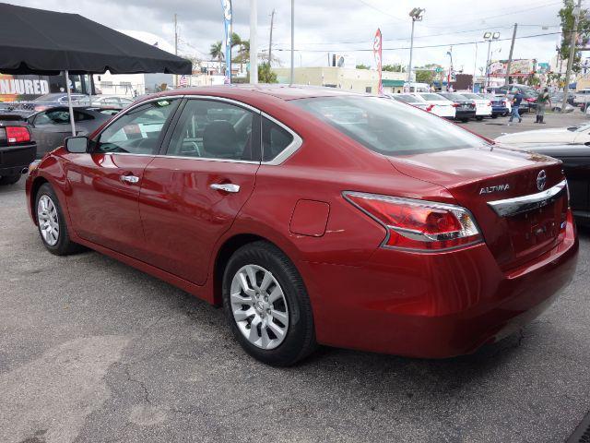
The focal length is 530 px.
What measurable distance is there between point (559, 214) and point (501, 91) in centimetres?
4833

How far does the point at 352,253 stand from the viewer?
2451 millimetres

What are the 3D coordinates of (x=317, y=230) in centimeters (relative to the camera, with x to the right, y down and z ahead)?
(11, 4, 257)

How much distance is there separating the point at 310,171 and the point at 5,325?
7.90ft

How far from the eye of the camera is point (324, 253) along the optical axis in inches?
100

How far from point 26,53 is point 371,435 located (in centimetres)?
872

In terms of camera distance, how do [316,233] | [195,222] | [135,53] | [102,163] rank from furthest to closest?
[135,53], [102,163], [195,222], [316,233]

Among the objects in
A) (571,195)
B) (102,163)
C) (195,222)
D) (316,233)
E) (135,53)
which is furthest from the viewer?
(135,53)

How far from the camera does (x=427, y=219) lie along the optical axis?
2.32 m

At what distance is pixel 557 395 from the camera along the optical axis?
274cm

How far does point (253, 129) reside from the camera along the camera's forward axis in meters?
3.12

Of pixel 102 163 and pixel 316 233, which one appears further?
pixel 102 163

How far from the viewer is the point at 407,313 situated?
7.77ft

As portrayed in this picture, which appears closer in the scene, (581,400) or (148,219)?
(581,400)

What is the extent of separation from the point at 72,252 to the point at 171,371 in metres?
2.55

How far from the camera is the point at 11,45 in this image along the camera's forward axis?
8.52 m

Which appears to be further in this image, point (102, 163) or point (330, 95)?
point (102, 163)

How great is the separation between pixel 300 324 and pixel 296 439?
22.8 inches

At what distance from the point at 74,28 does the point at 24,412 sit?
31.1 feet

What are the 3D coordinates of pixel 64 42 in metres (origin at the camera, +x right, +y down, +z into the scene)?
(-4.09, -3.16, 9.40)

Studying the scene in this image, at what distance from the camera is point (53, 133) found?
10695 mm

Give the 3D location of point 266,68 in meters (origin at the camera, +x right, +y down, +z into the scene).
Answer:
(-3.04, -16.52, 57.41)

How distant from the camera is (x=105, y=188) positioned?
4.04m
